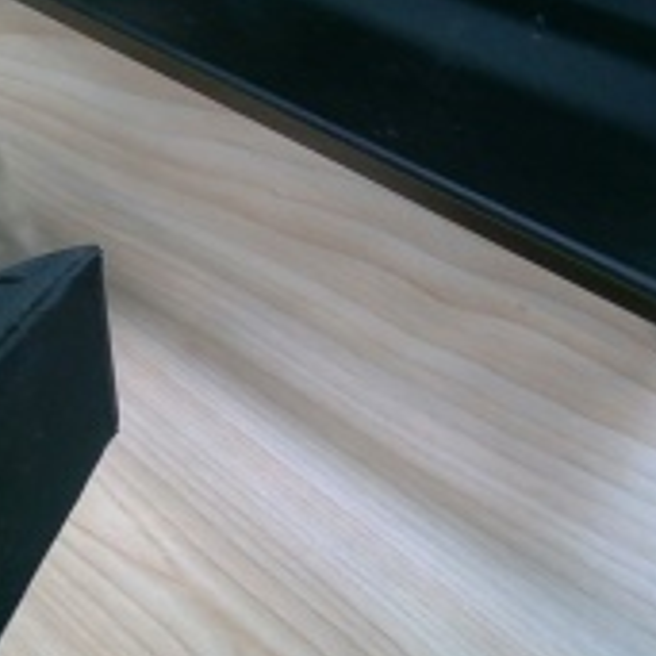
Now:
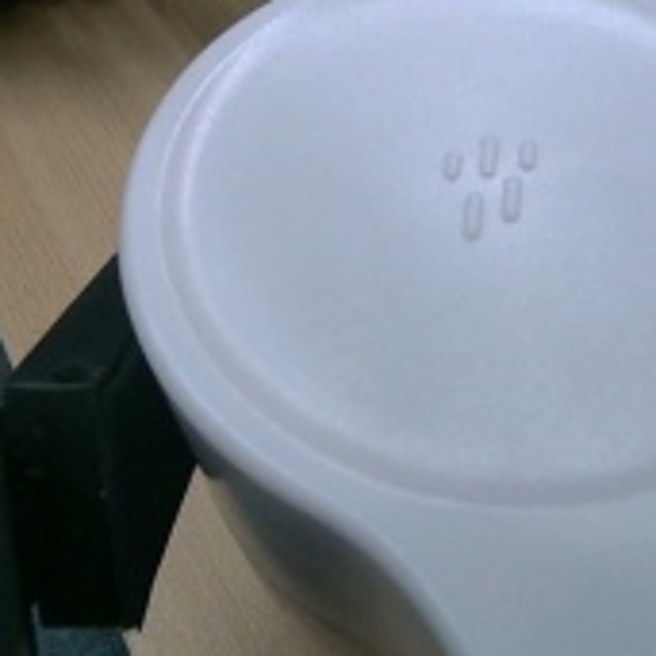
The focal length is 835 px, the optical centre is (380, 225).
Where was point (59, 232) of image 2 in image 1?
out of view
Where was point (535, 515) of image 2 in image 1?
out of view
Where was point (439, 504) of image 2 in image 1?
out of view
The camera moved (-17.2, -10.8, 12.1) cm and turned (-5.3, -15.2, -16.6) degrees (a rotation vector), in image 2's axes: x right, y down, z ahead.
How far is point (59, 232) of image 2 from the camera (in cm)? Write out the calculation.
In image 1: out of view, so can't triangulate
Depth by eye ≈ 22.6 cm
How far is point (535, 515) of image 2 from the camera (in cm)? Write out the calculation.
In image 1: out of view, so can't triangulate
Depth by eye ≈ 6.0 cm
